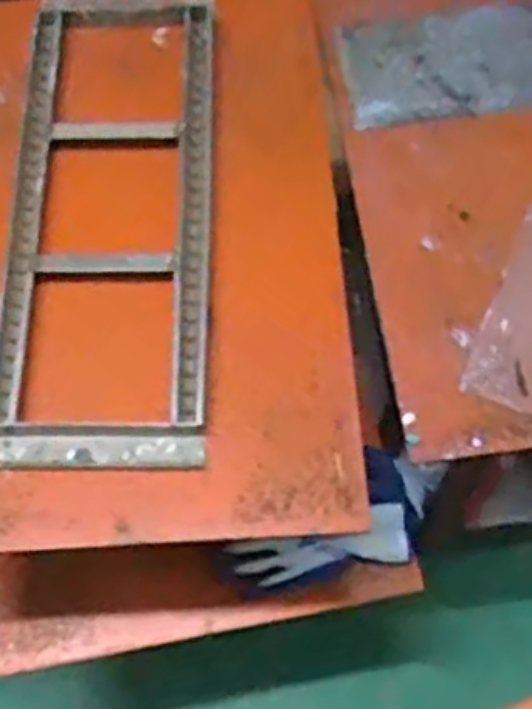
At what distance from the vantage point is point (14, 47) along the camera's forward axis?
1.030m

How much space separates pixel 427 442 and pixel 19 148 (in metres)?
0.511

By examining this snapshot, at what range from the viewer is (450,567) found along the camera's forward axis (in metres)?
1.314

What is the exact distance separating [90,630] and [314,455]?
0.358m

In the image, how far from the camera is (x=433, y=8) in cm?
110.1

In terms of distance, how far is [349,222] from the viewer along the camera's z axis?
948mm

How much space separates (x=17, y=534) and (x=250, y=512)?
8.08 inches

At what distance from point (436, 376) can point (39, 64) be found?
0.540 m

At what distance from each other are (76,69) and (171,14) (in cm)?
12.2

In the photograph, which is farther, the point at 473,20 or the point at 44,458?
the point at 473,20

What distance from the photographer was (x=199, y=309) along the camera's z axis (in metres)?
0.892

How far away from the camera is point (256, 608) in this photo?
1.021 meters

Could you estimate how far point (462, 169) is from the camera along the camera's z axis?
3.215 feet

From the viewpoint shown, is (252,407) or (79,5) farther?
(79,5)

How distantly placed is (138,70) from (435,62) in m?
0.324

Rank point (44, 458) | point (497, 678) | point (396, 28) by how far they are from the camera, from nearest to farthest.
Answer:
point (44, 458), point (396, 28), point (497, 678)

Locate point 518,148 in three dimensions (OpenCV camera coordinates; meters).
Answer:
(0.260, -0.212, 0.991)

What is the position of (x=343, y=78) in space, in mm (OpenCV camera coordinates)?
(83, -297, 1030)

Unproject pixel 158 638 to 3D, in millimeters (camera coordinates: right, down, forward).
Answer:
(-118, 313, 1022)

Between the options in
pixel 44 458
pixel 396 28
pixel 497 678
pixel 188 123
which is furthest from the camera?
pixel 497 678

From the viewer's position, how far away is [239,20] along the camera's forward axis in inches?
40.68

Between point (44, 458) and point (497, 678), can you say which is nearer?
point (44, 458)

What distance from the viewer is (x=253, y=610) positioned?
40.16 inches
